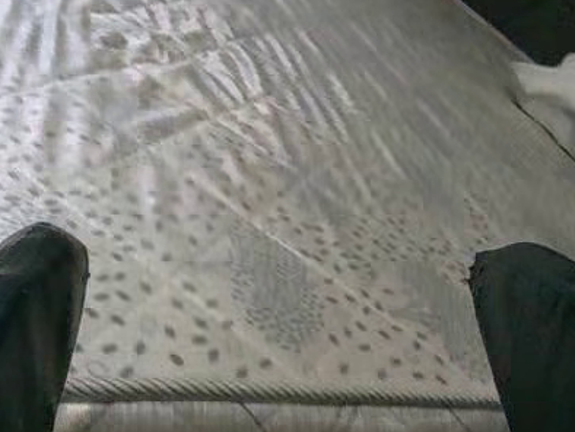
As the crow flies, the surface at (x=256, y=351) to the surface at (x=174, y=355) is 5.1 centimeters.
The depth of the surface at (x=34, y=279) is 7.4 centimeters.
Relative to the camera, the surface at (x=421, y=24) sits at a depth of 121.4 centimeters.
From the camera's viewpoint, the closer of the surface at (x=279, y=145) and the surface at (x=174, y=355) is the surface at (x=174, y=355).
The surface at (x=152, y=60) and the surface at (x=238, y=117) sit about 10.3 centimeters from each other.
